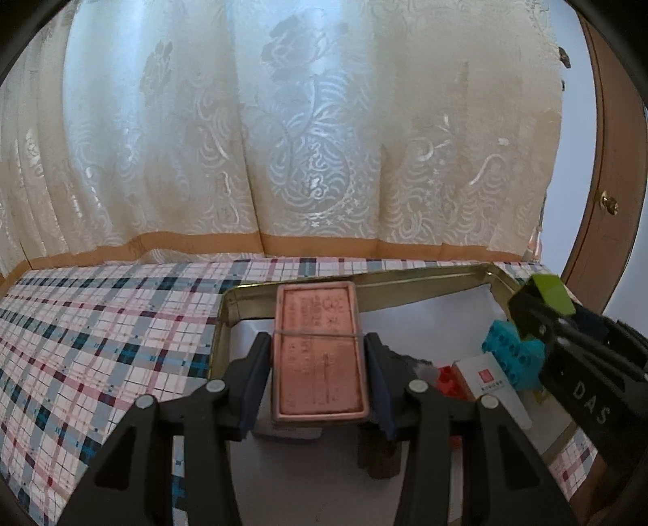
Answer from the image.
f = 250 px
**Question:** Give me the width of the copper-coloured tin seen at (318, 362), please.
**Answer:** Looks like 4.0 cm.

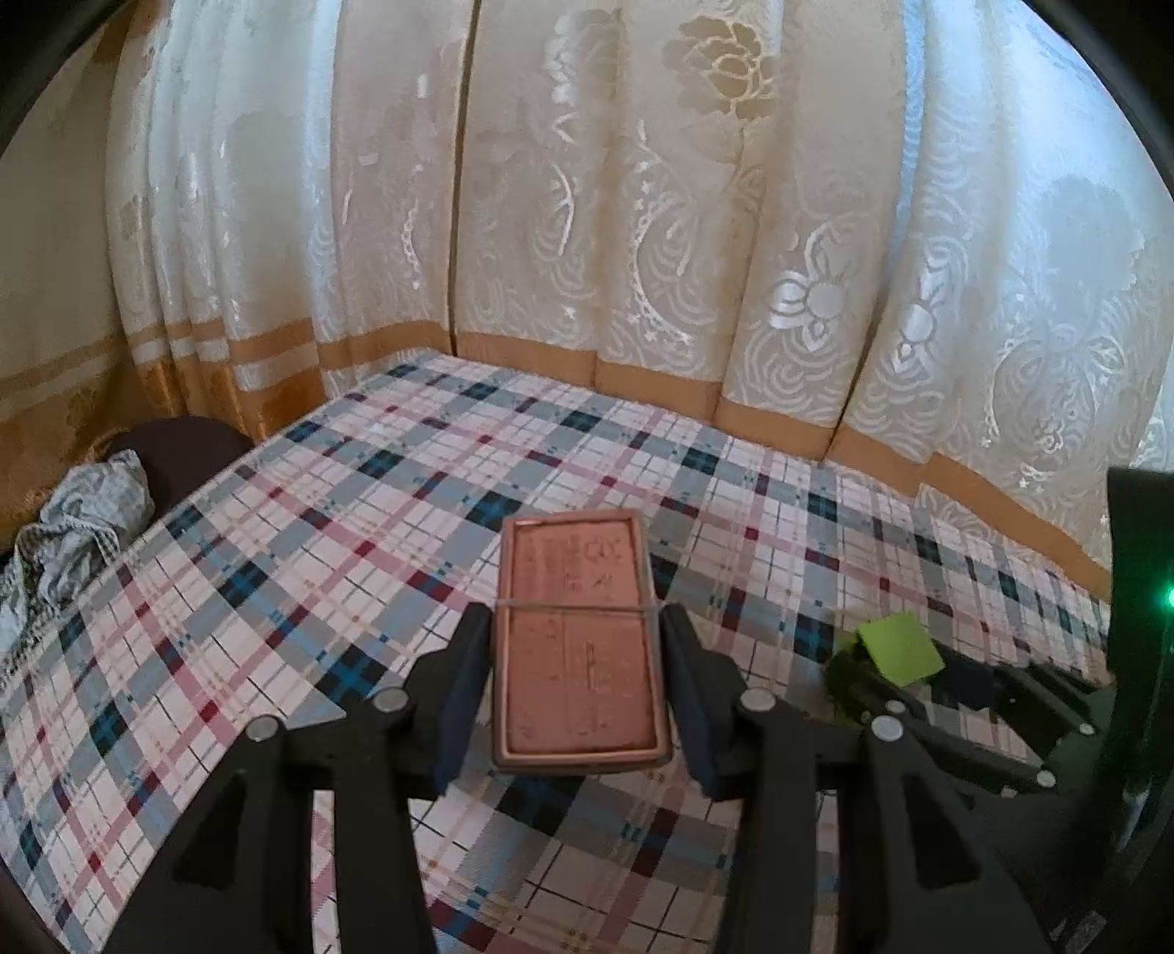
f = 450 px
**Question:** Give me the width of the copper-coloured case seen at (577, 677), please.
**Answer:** Looks like 4.0 cm.

